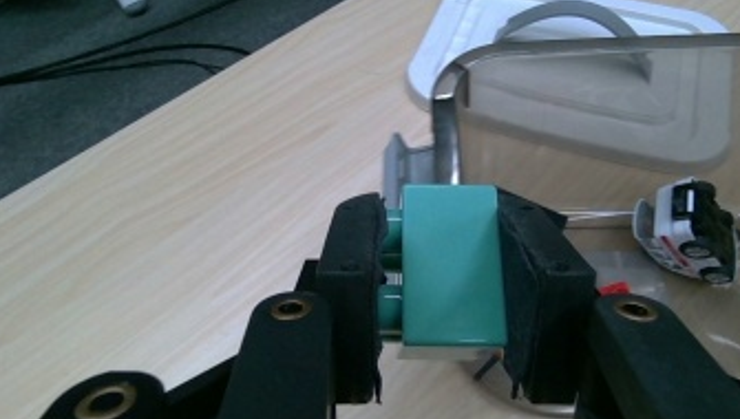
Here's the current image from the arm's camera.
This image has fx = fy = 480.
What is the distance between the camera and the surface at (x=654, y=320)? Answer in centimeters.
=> 6.7 cm.
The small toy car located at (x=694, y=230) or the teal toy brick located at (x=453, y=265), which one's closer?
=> The teal toy brick.
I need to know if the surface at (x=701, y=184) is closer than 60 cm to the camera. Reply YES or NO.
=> YES.
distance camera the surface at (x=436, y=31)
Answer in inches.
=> 16.1 in.
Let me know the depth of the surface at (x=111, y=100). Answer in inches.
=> 52.7 in.
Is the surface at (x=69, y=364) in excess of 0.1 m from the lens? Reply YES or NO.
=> YES.
